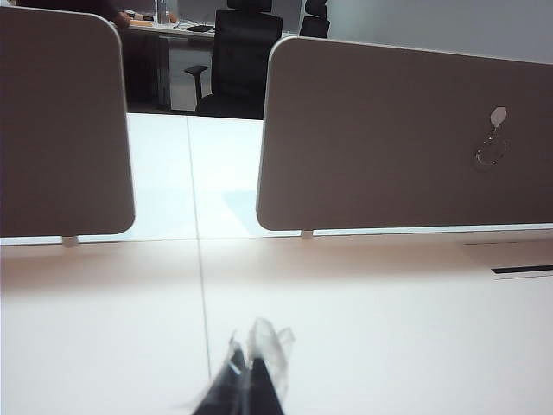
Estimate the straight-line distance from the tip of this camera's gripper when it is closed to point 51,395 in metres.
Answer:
0.43

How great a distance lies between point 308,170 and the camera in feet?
2.13

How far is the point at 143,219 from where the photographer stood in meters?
0.72

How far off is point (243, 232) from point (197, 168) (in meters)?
0.29

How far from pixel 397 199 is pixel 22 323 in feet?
1.98

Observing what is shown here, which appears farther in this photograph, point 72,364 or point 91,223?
point 91,223

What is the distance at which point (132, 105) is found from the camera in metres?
3.48

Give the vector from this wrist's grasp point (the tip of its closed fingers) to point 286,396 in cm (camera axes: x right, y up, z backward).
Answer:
(1.2, -17.5, -35.1)

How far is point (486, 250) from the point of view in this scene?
2.535 ft

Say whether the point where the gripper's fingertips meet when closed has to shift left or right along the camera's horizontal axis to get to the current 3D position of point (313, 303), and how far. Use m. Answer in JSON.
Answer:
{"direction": "right", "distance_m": 0.053}

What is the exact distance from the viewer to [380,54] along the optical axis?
57.8 centimetres

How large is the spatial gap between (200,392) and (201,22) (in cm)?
361.9

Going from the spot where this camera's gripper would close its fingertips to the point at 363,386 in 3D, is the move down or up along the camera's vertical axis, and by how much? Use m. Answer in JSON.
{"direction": "down", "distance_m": 0.174}

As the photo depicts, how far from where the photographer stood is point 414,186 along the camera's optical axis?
716 mm

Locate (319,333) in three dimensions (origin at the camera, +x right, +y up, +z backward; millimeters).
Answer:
(48, -169, -534)

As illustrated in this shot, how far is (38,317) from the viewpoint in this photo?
50.1 centimetres

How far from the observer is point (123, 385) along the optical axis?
0.43 meters

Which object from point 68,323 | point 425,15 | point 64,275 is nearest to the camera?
point 68,323

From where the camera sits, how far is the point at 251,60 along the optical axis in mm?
2724

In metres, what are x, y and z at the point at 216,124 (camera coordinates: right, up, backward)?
(-0.213, 0.265, -1.241)

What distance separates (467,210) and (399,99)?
29.3 centimetres

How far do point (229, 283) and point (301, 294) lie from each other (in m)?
0.11

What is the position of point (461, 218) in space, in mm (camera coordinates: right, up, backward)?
(354, -19, -783)

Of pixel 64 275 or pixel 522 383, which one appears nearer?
pixel 522 383

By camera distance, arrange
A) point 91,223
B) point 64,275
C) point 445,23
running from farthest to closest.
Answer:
point 445,23 > point 91,223 > point 64,275

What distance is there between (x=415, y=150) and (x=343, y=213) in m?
0.16

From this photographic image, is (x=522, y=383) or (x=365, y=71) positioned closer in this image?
(x=522, y=383)
